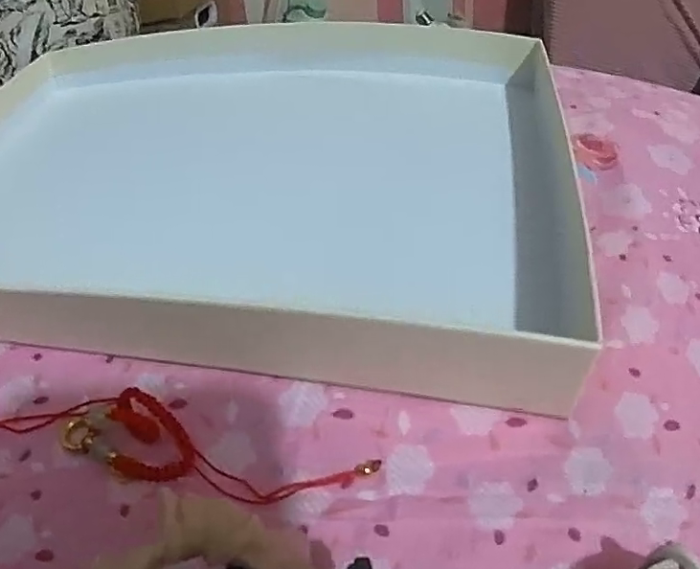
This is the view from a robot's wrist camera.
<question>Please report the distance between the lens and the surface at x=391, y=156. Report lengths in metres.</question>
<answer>about 0.275 metres</answer>
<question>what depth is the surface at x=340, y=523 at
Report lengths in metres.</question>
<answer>about 0.146 metres</answer>
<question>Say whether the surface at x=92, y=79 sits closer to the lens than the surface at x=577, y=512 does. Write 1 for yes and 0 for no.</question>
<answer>0</answer>
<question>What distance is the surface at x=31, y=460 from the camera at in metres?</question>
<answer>about 0.162 metres</answer>
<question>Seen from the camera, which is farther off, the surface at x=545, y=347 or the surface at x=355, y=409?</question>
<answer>the surface at x=355, y=409</answer>
